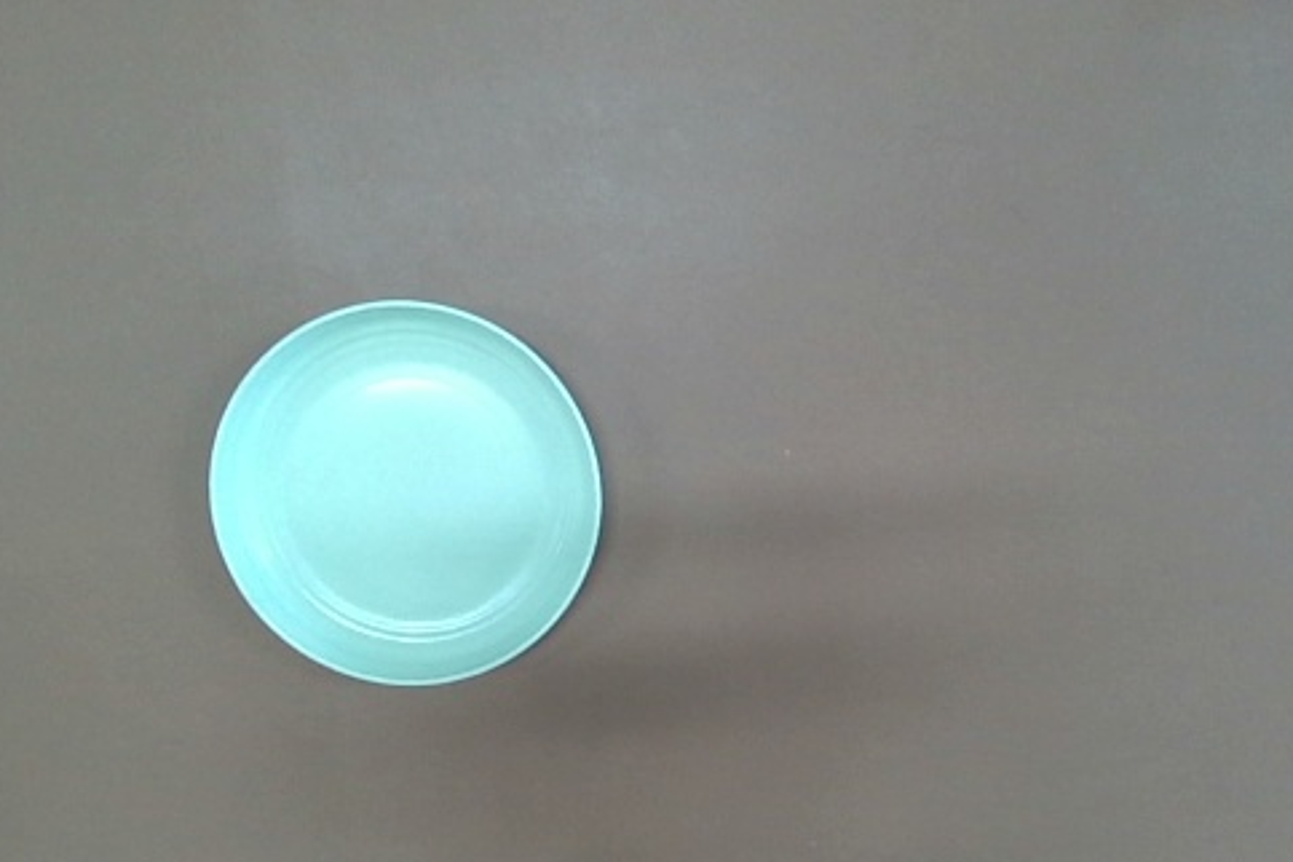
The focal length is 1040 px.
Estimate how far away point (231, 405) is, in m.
0.516
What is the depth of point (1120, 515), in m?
0.560
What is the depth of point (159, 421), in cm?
54.3
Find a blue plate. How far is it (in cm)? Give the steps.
Pixel: (405, 469)
Edges: (210, 492), (600, 492)
Size in the image = 600 - 210 = 390 px
True size ≈ 20.0 cm
Distance from the camera = focal length × true size / size in the image = 1040 × 20.0 / 390 = 53.3 cm
